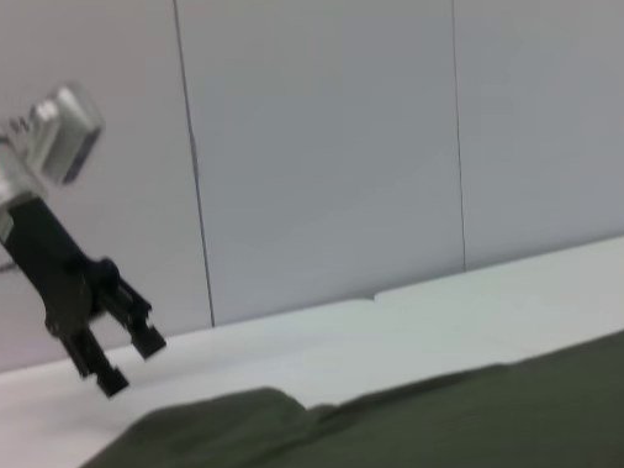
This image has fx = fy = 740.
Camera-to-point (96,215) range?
33.6 inches
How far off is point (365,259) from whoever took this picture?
39.6 inches
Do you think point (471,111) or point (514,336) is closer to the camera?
point (514,336)
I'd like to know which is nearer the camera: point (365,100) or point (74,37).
point (74,37)
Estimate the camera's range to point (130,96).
33.4 inches
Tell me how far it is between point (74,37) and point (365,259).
17.6 inches
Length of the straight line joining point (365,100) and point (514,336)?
14.7 inches
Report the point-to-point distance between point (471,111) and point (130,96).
18.5 inches
